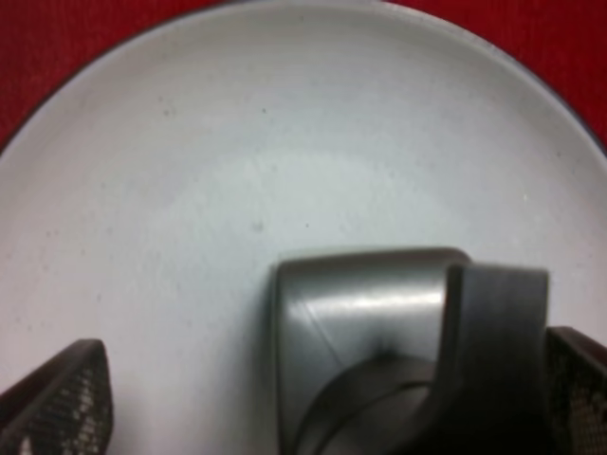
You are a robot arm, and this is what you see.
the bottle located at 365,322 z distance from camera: 16.5 centimeters
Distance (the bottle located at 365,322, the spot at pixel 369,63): 8.1 centimeters
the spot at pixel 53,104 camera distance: 17.1 centimeters
